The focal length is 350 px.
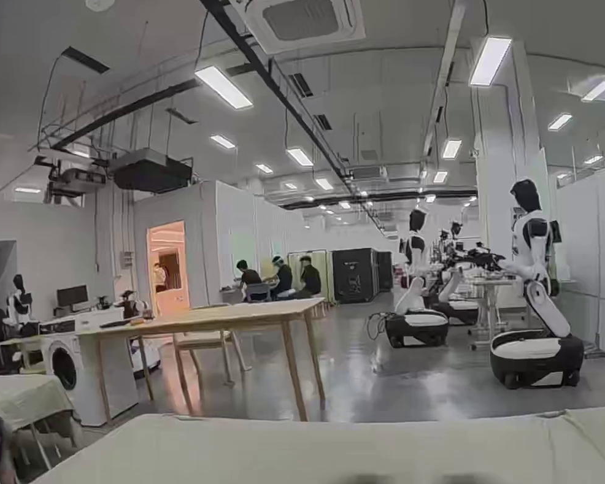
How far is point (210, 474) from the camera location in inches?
30.56

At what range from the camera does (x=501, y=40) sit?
3078 millimetres

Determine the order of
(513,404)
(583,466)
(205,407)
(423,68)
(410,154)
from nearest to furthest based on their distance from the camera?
(583,466) → (513,404) → (205,407) → (423,68) → (410,154)

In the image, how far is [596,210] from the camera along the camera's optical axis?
2.44 meters

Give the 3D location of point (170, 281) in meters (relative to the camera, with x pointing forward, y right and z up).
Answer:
(7.822, -3.048, -0.751)

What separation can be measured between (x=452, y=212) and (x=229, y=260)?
5.14 meters

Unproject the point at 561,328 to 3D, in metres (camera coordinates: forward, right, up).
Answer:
(1.949, 1.841, -0.552)

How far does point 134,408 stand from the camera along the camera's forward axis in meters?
2.67

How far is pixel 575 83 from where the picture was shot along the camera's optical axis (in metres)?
5.43

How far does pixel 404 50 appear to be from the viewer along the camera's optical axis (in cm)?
590.1

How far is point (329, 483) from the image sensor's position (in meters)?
0.67

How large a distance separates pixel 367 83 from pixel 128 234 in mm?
6133

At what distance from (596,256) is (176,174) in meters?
7.33

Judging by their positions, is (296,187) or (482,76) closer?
(482,76)

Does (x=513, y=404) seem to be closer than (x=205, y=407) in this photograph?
Yes

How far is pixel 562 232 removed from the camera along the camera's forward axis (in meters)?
3.02

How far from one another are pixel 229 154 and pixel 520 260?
7.64 meters

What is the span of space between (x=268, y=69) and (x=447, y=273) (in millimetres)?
3882

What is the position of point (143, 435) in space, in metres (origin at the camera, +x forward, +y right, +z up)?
(1.069, -0.620, -0.625)

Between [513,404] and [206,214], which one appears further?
[206,214]

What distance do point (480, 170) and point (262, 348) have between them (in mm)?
4671

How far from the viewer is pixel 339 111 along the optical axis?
8.36 meters

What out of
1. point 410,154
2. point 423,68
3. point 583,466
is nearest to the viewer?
point 583,466
